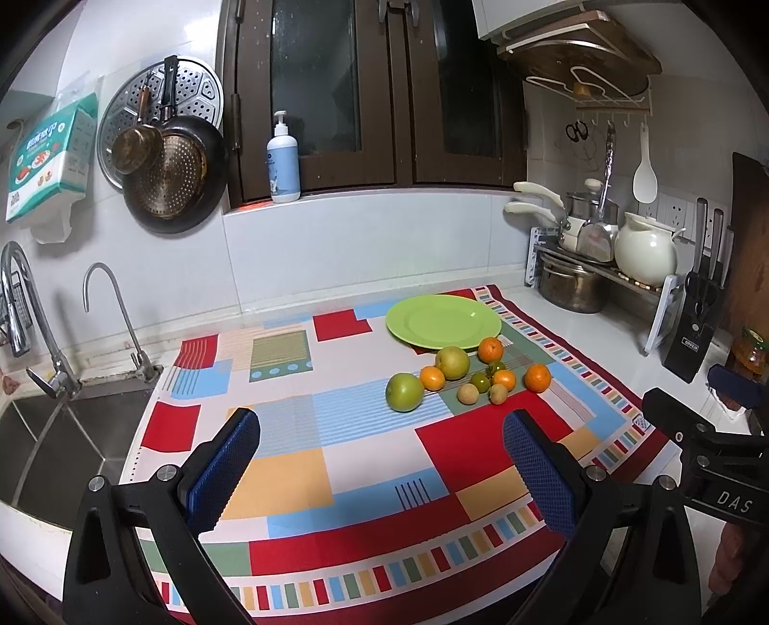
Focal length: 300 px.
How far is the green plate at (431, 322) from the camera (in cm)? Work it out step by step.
Physical size: about 22.2 cm
Edges: (386, 322), (501, 322)
Size in pixels = 501 - 386 = 115 px
Depth = focal length * physical size / size in pixels = 300 * 22.2 / 115 = 57.9 cm
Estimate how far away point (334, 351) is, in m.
0.507
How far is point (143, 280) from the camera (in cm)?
46.3
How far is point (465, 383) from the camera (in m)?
0.413
